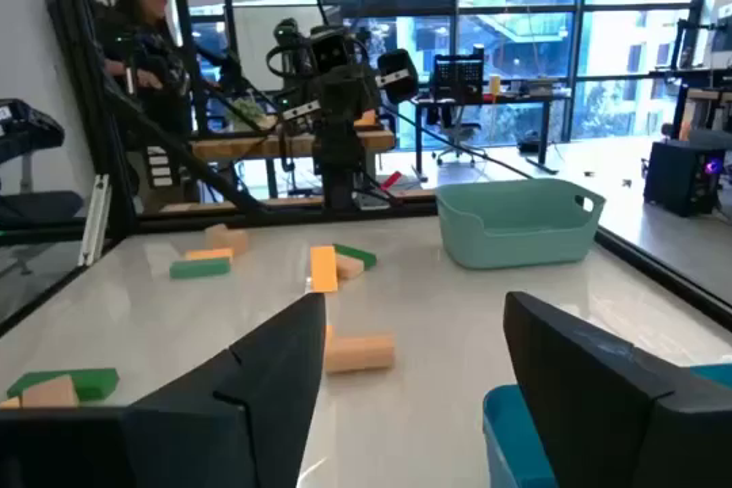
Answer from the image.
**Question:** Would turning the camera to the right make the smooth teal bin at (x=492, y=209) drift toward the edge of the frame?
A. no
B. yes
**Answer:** A

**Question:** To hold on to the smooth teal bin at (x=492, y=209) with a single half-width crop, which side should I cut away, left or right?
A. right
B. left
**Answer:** B

